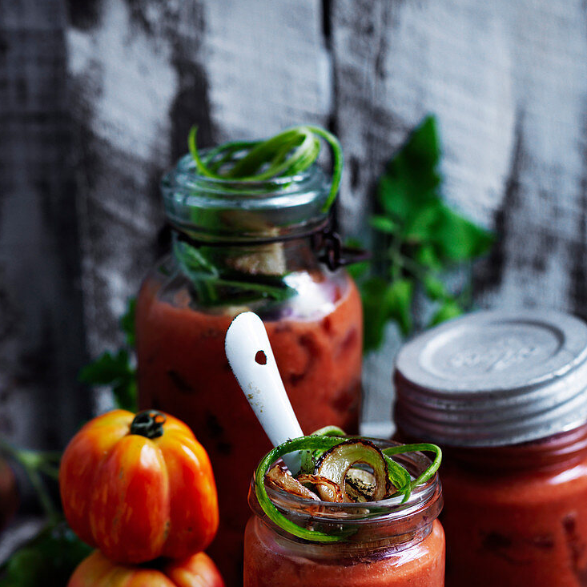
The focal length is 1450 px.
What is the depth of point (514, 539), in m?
0.550
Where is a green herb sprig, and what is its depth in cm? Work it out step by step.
Location: (414, 243)
Opposite edges: (404, 335), (430, 117)
Apparent span = √((430 − 404)² + (335 − 117)²) = 220 px
Physical span ≈ 10.3 cm
Depth = focal length × physical span ÷ apparent span = 1450 × 10.3 ÷ 220 = 67.9 cm
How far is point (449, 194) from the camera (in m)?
0.676
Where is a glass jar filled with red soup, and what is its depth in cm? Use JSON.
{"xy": [227, 283], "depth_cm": 55.3}
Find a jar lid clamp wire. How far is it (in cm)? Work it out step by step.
Location: (316, 236)
Opposite edges: (175, 235), (369, 252)
Apparent span = √((369 − 175)² + (252 − 235)²) = 195 px
Physical span ≈ 7.7 cm
Depth = focal length × physical span ÷ apparent span = 1450 × 7.7 ÷ 195 = 57.3 cm
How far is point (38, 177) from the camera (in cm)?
65.9
